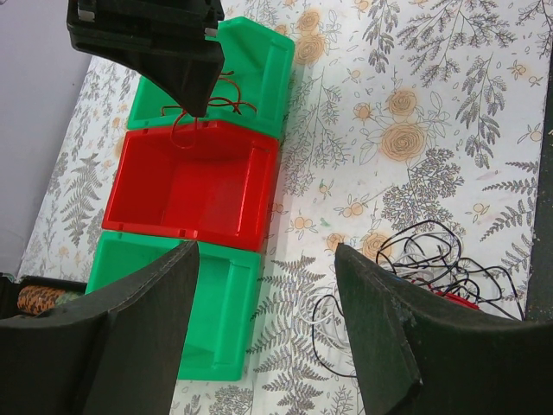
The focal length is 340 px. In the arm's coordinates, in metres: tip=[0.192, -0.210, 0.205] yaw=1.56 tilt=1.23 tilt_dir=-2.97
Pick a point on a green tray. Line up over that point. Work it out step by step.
Green tray: pixel (219, 326)
Going straight down, the gripper lands at: (363, 287)
Offset right in the picture ~ -0.127 m
Offset up in the picture ~ -0.034 m
Picture right, in the arm's axes = (cos(yaw), sin(yaw)) = (cos(1.56), sin(1.56)) = (0.011, 1.000)
Picture up, in the arm's axes = (-sin(yaw), cos(yaw)) = (-1.000, 0.011)
Move = offset right * picture right + offset up * picture up = -0.127 * (0.011, 1.000) + (-0.034) * (-1.000, 0.011) = (0.033, -0.127) m
Goal = tip + move = (0.192, -0.210) + (0.033, -0.127) = (0.225, -0.337) m
Distance to move = sqrt(0.033**2 + (-0.127)**2) = 0.131 m
Lined up to begin with (within 0.02 m)? 0.131 >= 0.02, so no
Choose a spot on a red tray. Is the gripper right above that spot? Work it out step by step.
Red tray: pixel (200, 185)
Going straight down, the gripper lands at: (363, 287)
Offset right in the picture ~ -0.193 m
Offset up in the picture ~ 0.133 m
Picture right, in the arm's axes = (cos(yaw), sin(yaw)) = (cos(1.56), sin(1.56)) = (0.011, 1.000)
Picture up, in the arm's axes = (-sin(yaw), cos(yaw)) = (-1.000, 0.011)
Move = offset right * picture right + offset up * picture up = -0.193 * (0.011, 1.000) + 0.133 * (-1.000, 0.011) = (-0.135, -0.192) m
Goal = tip + move = (0.192, -0.210) + (-0.135, -0.192) = (0.057, -0.402) m
Distance to move = sqrt((-0.135)**2 + (-0.192)**2) = 0.235 m
Lined up (within 0.02 m)? 0.235 >= 0.02, so no
